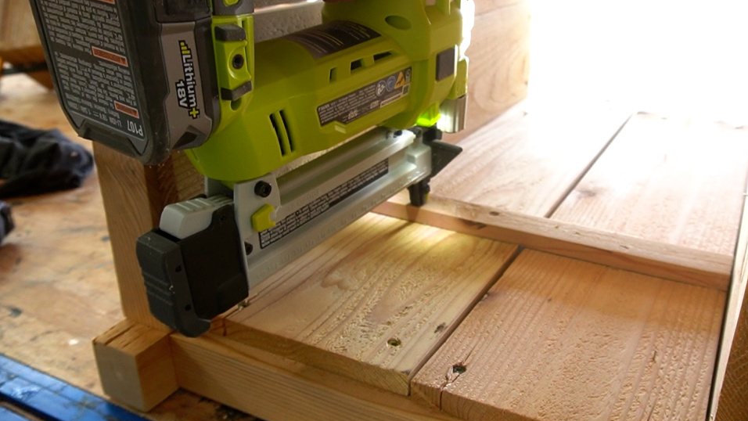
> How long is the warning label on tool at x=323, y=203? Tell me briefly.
Roughly 3.7 inches at its longest.
